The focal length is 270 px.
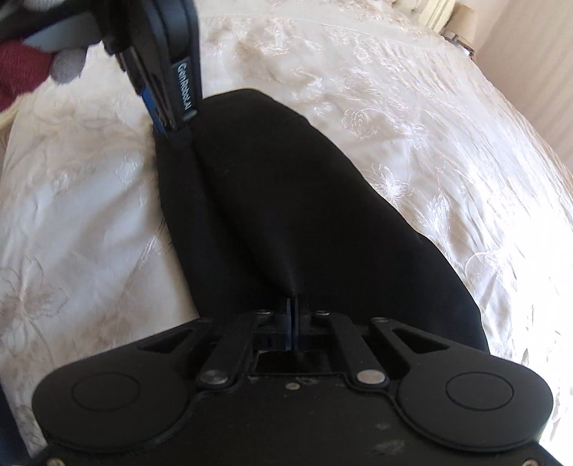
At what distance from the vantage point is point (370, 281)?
155 mm

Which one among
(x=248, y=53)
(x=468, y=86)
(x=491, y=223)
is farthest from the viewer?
(x=468, y=86)

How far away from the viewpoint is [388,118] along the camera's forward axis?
338 millimetres

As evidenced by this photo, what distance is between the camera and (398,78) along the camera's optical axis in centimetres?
45.2

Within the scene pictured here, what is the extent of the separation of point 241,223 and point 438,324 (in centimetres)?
14.0

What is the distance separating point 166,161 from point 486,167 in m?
0.479

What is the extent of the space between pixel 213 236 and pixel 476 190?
0.350m

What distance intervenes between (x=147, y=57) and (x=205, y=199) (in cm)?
9.9

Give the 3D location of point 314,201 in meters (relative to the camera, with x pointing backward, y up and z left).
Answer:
(-0.171, 0.022, -0.013)

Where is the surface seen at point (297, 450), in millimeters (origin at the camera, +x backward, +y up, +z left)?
(-36, -38, 0)

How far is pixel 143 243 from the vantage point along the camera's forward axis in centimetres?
16.0

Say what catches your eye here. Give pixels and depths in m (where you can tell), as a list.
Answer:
- pants (286, 200): 0.170 m
- bedspread (429, 125): 0.371 m
- beige wall (529, 53)

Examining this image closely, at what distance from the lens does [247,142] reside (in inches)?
7.40

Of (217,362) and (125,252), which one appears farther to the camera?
(125,252)

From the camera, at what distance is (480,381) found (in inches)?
1.79

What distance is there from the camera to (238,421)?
42 millimetres

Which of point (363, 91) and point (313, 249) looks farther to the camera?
point (363, 91)

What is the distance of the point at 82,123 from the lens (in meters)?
0.184
